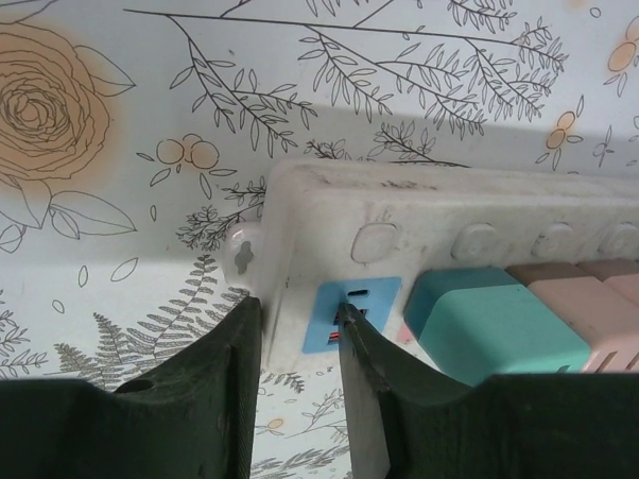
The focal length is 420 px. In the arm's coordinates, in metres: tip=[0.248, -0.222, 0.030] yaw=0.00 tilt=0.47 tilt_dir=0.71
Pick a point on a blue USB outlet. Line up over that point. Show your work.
Blue USB outlet: pixel (374, 296)
Spot straight below the gripper: (298, 308)
Error right in the image ≈ 0.025 m
Error up in the image ≈ 0.004 m
Image right, in the arm's axes = (cos(yaw), sin(yaw)) = (cos(0.00), sin(0.00)) = (1.000, 0.000)
Image up, in the arm's axes = (-sin(yaw), cos(yaw)) = (0.000, 1.000)
Move = error right · image right + error up · image up = 0.025 · (1.000, 0.000) + 0.004 · (0.000, 1.000) = (0.025, 0.004) m
Target = tip + move = (0.248, -0.222) + (0.025, 0.004) = (0.273, -0.218) m
Length of the move = √(0.025² + 0.004²) = 0.025 m
Lined up to begin with (within 0.02 m)? 0.025 ≥ 0.02, so no
